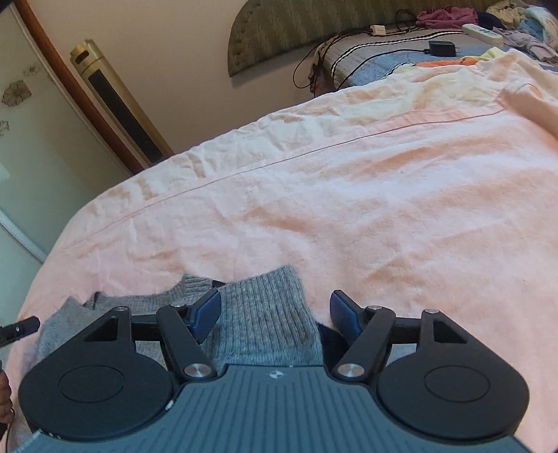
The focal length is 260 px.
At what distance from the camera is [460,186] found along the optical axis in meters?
0.155

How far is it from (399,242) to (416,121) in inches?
6.01

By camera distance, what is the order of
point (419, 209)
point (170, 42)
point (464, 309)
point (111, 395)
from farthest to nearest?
point (170, 42) → point (419, 209) → point (464, 309) → point (111, 395)

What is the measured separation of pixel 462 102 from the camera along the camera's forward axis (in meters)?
0.216

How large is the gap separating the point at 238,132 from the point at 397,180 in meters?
0.280

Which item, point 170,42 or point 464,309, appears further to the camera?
point 170,42

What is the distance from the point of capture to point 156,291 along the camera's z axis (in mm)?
223

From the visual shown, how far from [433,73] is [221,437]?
1.400ft

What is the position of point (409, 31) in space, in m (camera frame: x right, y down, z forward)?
(0.452, -0.675, 0.622)

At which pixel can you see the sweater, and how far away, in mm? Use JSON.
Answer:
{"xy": [257, 289], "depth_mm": 146}

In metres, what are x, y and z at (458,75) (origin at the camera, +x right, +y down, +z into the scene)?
(0.251, -0.214, 0.253)

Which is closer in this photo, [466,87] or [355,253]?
[355,253]

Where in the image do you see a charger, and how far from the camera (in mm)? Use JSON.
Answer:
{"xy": [441, 48], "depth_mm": 415}

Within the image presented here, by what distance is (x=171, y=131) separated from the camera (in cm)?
113.7

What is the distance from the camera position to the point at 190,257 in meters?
0.234

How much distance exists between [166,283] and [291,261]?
0.408 ft

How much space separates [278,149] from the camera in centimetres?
30.2

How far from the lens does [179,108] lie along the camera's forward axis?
3.471 feet

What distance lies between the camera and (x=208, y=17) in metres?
0.774

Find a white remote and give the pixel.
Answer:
[483,33]
